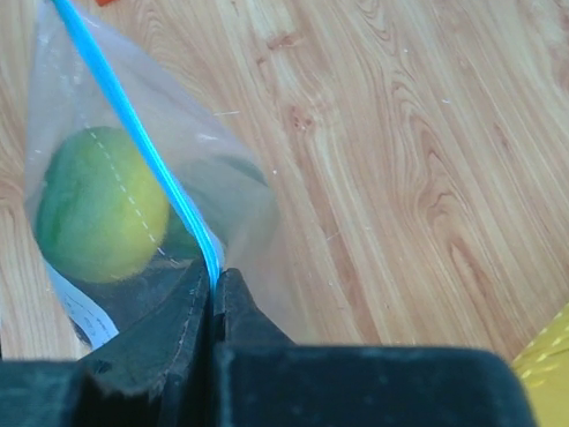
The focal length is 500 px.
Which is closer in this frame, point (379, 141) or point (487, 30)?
point (379, 141)

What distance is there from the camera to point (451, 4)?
0.52 meters

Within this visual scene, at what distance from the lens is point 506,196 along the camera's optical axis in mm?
436

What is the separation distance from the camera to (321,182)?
1.386 feet

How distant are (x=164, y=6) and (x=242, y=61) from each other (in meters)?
0.10

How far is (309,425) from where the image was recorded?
0.105 ft

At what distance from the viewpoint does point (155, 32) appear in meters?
0.47

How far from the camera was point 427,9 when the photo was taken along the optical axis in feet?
1.67

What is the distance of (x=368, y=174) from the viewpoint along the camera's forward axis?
16.93 inches

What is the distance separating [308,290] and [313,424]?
0.36 meters

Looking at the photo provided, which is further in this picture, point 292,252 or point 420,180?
point 420,180

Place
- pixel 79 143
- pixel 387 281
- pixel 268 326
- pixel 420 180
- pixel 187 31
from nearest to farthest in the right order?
pixel 268 326, pixel 79 143, pixel 387 281, pixel 420 180, pixel 187 31

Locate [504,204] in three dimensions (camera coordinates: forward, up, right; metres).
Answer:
(0.432, 0.007, 0.183)

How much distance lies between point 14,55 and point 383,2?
36.3 centimetres

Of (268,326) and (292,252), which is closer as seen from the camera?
(268,326)

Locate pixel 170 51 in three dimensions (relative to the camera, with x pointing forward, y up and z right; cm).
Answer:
(45.9, 15.3, -10.8)

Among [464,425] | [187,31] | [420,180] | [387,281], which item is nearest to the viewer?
[464,425]

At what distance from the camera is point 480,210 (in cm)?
42.8

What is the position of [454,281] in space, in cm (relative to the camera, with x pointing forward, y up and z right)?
(40.1, -5.3, 13.1)

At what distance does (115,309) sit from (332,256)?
23.6 cm

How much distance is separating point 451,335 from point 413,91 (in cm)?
22.0

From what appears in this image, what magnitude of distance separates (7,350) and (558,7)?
0.60 metres

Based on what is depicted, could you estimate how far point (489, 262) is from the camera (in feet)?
1.35
